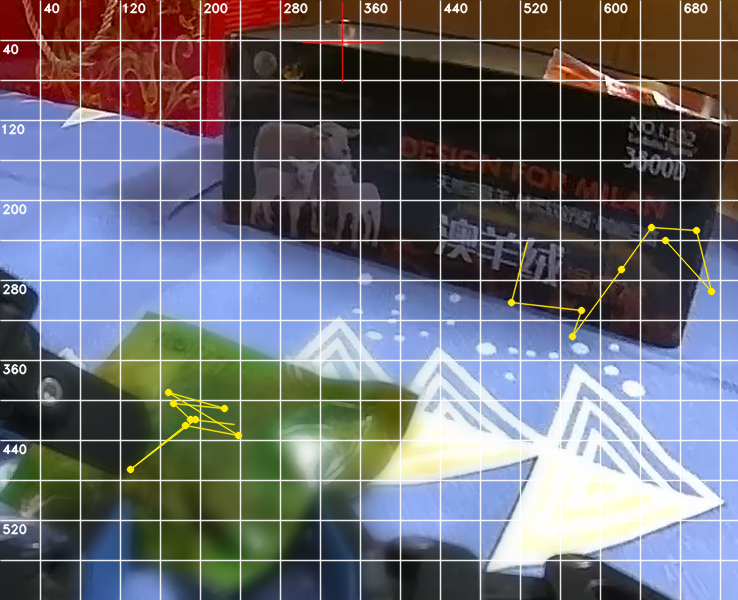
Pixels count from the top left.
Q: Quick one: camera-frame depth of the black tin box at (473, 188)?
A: 26.0 centimeters
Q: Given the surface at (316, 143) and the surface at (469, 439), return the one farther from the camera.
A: The surface at (316, 143)
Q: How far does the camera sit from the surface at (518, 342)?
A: 23.9 centimeters
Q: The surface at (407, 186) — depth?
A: 26.9 centimeters
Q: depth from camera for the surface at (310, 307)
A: 24.6 centimeters
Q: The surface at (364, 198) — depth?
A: 27.9 centimeters
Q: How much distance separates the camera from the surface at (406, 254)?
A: 28.1 centimeters
